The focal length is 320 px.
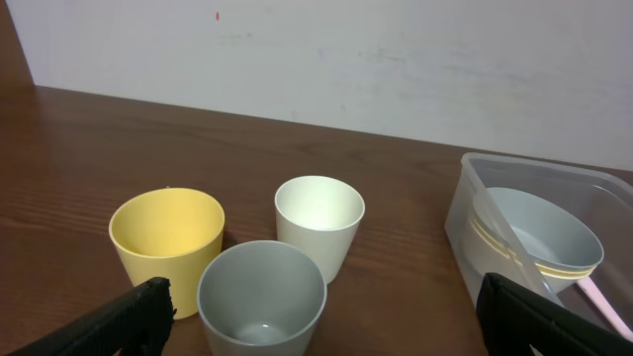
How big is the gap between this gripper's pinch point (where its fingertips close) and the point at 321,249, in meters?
0.165

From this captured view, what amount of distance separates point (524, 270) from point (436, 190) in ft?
0.839

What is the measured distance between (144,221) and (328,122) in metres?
0.412

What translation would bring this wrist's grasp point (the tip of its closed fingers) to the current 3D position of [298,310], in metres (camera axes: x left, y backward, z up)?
(0.015, -0.138, -0.062)

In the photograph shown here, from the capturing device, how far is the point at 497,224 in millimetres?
262

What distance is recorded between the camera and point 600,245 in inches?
11.76

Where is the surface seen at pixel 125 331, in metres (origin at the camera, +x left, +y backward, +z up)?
(0.047, -0.077, -0.037)

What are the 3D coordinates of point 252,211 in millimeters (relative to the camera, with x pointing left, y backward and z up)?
(79, -380, -38)

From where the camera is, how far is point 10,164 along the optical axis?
1.291 feet

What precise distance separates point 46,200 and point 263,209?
0.236 meters

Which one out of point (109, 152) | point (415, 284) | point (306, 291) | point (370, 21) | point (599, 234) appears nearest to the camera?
point (306, 291)

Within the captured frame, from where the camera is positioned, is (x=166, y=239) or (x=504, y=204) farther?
(x=504, y=204)

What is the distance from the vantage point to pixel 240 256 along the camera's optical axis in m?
0.221

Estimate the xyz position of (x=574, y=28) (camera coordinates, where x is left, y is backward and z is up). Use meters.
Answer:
(-0.402, -0.502, 0.238)

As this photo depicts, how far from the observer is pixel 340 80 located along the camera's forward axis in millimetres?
567

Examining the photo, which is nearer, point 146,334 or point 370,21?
point 146,334

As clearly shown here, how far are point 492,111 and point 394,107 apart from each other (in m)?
0.177

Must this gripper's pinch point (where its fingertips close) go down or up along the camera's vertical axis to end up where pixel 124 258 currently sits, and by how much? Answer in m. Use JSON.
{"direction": "down", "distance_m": 0.020}

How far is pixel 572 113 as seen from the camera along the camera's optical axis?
1.882ft

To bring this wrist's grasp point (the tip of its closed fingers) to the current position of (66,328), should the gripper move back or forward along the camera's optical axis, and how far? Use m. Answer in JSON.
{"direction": "back", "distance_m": 0.031}

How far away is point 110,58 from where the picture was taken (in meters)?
0.571

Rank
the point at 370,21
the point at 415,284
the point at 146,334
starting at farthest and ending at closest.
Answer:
the point at 370,21 → the point at 415,284 → the point at 146,334

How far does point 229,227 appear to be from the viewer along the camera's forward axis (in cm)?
35.2

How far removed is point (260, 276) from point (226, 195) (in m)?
0.186

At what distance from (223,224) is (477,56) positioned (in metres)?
0.505

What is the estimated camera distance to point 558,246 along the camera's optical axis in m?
0.342

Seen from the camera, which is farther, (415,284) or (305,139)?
(305,139)
